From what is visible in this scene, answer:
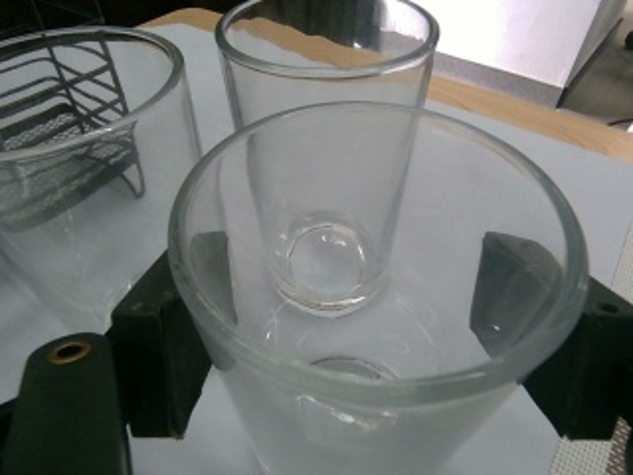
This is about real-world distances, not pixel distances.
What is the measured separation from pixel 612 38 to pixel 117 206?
94.76 inches

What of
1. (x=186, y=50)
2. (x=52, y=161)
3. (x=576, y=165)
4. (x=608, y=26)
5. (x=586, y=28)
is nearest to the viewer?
(x=52, y=161)

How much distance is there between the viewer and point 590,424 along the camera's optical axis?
0.238ft

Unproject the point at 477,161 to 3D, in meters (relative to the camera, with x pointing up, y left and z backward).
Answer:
(0.013, -0.026, -0.070)

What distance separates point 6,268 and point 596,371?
0.233m

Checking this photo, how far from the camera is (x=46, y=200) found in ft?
0.289

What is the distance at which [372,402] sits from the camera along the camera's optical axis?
4.0 centimetres

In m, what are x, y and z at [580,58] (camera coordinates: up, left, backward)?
(0.619, -0.913, -1.476)

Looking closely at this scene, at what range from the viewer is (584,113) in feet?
4.886

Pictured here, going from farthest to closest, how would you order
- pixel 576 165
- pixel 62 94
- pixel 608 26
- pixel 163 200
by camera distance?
pixel 608 26, pixel 576 165, pixel 62 94, pixel 163 200

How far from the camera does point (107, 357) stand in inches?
2.47

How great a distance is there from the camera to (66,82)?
126 mm

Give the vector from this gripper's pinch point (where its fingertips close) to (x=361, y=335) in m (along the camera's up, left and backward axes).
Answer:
(-0.027, -0.007, -0.041)

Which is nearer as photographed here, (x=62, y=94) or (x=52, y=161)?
(x=52, y=161)

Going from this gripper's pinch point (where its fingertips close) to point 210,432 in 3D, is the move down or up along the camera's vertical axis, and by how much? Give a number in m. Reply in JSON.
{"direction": "down", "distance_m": 0.060}

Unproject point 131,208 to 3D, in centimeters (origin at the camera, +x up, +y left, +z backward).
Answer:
(0.7, 4.2, -9.8)

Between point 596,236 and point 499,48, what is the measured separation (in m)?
1.577

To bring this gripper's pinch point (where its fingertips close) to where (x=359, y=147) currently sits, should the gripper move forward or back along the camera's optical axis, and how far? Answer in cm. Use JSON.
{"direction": "back", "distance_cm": 2.5}

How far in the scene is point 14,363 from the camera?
168 millimetres

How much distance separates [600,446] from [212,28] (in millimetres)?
454

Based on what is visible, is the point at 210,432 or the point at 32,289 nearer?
the point at 32,289

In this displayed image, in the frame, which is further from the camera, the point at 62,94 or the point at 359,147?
the point at 62,94

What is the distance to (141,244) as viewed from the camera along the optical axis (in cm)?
10.6

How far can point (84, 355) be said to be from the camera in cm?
6.3

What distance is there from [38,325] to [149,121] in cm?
13.5

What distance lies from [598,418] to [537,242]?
3.6cm

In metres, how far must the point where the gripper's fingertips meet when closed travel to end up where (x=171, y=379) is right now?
0.055
